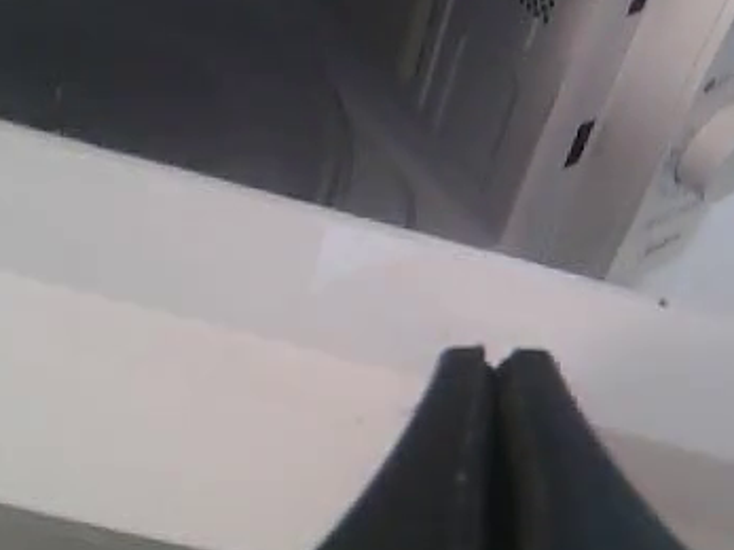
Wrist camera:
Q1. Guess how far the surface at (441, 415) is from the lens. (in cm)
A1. 9.9 cm

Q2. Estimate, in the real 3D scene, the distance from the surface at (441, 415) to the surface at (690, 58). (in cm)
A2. 29.8 cm

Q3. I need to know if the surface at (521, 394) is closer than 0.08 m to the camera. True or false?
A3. false

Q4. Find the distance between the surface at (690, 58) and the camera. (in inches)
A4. 14.2 in

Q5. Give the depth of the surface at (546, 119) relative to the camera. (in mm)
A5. 371 mm

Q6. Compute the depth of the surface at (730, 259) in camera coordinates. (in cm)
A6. 56.9 cm

